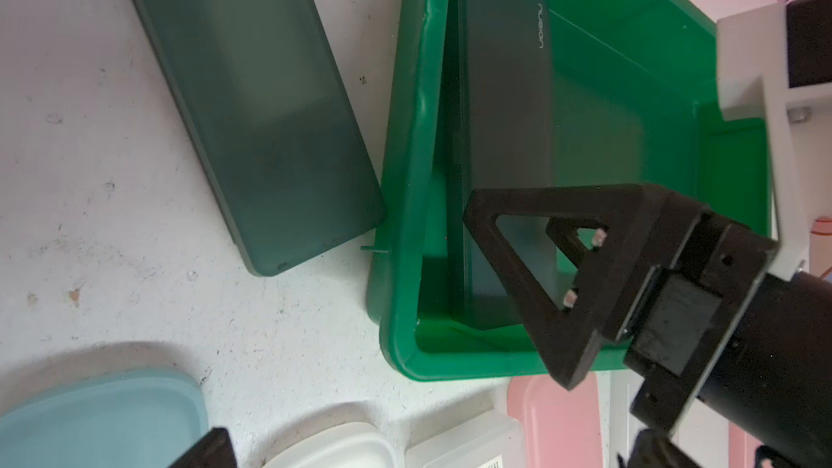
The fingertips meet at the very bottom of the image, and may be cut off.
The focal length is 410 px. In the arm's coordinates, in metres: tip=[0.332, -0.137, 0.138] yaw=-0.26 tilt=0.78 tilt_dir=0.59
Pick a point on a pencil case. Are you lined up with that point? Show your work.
Pencil case: at (500, 115)
Going straight down, the gripper lands at: (291, 351)
Error right in the picture: about 0.109 m
Error up in the picture: about 0.120 m
Picture right, in the arm's axes = (cos(yaw), sin(yaw)) = (cos(-0.26), sin(-0.26)) = (0.966, -0.257)
Picture up, in the arm's axes = (-sin(yaw), cos(yaw)) = (0.257, 0.966)
Move = error right * picture right + error up * picture up = 0.109 * (0.966, -0.257) + 0.120 * (0.257, 0.966) = (0.136, 0.088) m
Goal = tip + move = (0.332, -0.137) + (0.136, 0.088) = (0.468, -0.049) m
Distance to move = sqrt(0.136^2 + 0.088^2) = 0.162 m
Lined up (within 0.02 m)? 0.162 >= 0.02, so no
